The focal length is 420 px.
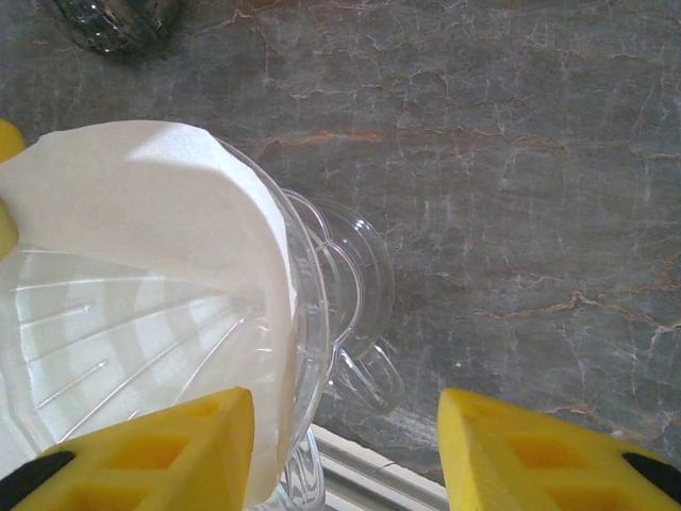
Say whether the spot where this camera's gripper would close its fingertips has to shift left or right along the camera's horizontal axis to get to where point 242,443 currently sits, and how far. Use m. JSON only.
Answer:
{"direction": "left", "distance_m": 0.021}

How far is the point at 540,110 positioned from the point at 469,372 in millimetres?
165

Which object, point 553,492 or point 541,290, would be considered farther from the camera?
point 541,290

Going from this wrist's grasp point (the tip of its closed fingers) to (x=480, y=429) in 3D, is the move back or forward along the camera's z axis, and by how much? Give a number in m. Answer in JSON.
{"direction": "back", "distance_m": 0.022}

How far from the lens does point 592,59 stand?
0.24 metres

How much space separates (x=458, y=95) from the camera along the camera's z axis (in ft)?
0.85

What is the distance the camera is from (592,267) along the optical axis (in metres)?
0.24

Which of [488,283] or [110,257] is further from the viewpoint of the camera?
[488,283]

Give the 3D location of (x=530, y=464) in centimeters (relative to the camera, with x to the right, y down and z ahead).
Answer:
(3.2, 3.7, 7.2)

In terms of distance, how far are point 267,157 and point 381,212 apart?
8.7cm

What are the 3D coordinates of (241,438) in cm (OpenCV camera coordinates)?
(-2.1, 3.7, 8.3)

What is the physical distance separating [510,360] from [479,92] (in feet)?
0.54

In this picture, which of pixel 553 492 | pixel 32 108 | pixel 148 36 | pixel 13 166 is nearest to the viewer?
pixel 553 492

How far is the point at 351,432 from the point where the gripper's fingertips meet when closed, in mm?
197

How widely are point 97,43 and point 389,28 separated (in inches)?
7.92

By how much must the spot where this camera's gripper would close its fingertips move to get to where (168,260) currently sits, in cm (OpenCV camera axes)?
(-5.9, -3.2, 4.4)

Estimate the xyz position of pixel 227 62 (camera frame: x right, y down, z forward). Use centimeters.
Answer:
(-8.2, -13.3, 29.0)

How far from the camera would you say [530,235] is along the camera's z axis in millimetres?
250

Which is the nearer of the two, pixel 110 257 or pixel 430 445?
pixel 110 257

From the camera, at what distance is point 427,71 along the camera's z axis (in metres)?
0.26

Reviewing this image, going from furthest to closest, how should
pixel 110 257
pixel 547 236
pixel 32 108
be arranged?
pixel 32 108 → pixel 547 236 → pixel 110 257

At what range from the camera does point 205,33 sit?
29.3 cm

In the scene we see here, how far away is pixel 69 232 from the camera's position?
118 millimetres

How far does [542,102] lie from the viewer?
24.8cm

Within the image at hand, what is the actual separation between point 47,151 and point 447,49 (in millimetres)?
232

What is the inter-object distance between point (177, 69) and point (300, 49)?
93 millimetres

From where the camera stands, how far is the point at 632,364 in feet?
0.78
